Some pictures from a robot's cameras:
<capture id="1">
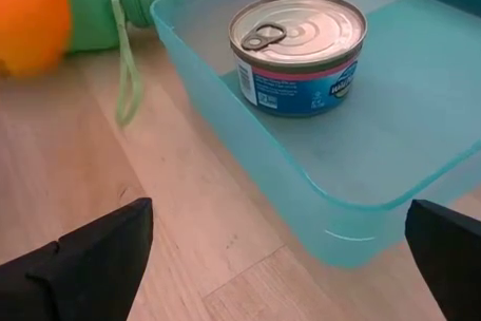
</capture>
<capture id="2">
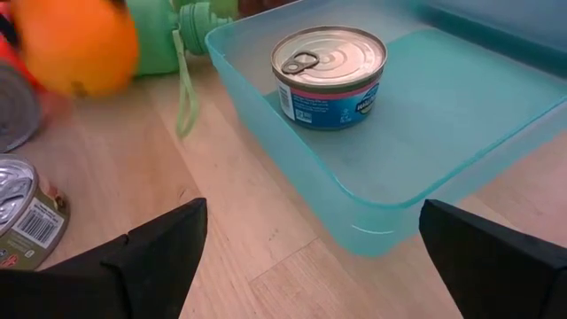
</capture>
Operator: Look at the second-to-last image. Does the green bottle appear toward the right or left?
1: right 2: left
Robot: 2
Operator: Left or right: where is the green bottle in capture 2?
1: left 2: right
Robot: 1
